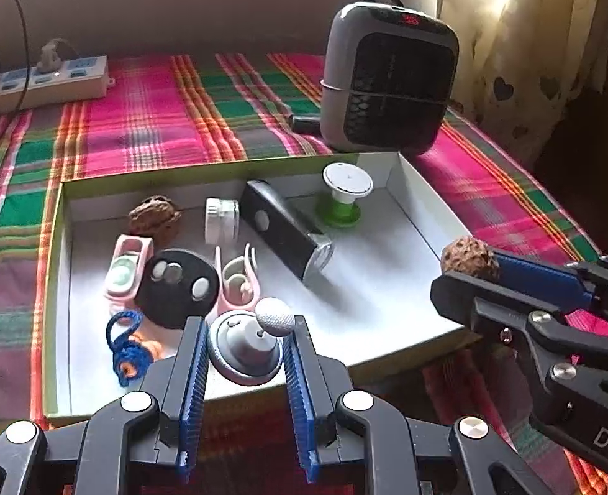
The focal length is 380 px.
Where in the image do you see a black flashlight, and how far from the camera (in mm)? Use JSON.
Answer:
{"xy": [288, 227], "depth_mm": 217}

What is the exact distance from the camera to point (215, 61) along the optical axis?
0.459 meters

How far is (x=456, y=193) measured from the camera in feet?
1.079

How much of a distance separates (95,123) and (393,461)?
35.5cm

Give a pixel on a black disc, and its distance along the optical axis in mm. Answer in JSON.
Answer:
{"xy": [176, 288], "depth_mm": 180}

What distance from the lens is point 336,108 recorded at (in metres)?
0.298

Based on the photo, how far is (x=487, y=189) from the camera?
0.350 meters

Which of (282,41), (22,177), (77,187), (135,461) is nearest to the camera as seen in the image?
(135,461)

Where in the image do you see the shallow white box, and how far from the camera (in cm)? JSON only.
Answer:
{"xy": [421, 204], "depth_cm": 26.8}

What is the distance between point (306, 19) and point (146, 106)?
343 mm

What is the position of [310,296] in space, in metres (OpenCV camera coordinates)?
(0.004, 0.028, 0.216)

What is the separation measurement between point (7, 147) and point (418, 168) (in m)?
0.383

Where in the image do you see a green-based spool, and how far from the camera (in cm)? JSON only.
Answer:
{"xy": [344, 196], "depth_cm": 25.0}

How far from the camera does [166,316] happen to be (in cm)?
17.5

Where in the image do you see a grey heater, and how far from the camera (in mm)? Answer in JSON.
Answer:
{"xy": [387, 81], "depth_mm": 283}

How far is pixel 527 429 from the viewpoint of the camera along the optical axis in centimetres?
17.9

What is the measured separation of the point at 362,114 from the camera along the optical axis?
0.983 feet

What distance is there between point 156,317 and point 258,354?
0.092m

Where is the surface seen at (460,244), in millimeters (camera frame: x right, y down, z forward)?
(64, -1, 147)

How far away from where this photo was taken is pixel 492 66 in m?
0.662

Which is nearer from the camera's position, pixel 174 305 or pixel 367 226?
pixel 174 305

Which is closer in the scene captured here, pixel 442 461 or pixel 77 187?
pixel 442 461
